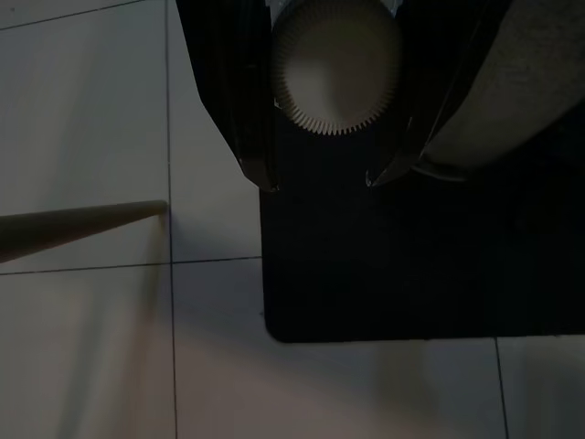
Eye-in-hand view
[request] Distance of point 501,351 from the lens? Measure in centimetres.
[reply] It's roughly 56.5 centimetres from the lens.
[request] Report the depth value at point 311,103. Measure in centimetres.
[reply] It's roughly 8.2 centimetres from the lens.
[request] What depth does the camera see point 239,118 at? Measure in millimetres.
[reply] Roughly 79 millimetres.
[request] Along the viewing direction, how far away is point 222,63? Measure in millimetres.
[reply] I'd estimate 68 millimetres.
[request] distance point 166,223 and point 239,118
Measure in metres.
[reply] Best guess: 0.679 metres.
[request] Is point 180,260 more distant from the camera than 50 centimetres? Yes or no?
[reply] Yes
